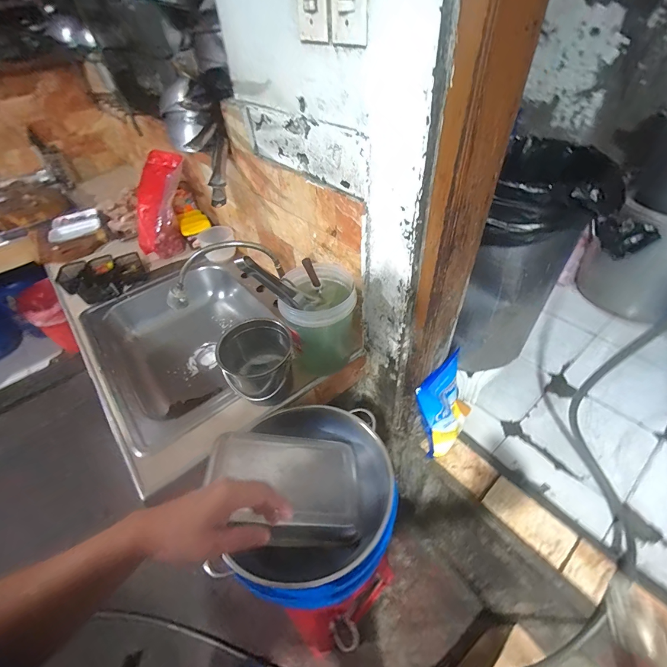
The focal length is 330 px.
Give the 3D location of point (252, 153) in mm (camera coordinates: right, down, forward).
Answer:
(-200, -442, 810)

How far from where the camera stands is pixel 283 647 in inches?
44.23

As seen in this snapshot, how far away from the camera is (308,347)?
76.6 cm

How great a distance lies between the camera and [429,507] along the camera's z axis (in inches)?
42.22

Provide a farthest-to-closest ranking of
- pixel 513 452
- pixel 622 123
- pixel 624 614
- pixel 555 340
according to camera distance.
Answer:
pixel 622 123
pixel 555 340
pixel 513 452
pixel 624 614

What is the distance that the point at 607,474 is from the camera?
0.932 meters

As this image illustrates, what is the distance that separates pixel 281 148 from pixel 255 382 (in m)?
0.518

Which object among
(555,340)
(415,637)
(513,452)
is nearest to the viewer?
(513,452)

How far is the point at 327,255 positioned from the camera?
0.781 meters

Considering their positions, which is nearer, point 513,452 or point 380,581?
point 513,452

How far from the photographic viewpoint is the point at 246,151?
0.823 meters

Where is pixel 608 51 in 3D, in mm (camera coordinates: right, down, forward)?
(1140, -1172, 1368)

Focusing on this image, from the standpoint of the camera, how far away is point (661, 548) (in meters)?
0.811

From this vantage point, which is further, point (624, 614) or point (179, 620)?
point (179, 620)

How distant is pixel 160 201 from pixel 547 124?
187.2 cm

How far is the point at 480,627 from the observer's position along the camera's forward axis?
1.081 m

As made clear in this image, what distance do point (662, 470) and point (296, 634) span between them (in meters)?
1.273

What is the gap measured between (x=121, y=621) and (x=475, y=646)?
1206mm

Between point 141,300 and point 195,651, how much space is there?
4.010 feet

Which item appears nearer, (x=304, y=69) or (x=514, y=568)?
(x=304, y=69)

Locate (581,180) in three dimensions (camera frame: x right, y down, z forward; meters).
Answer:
(0.466, -0.287, 0.620)

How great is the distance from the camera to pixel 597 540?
2.720ft

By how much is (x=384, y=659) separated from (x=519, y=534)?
27.41 inches
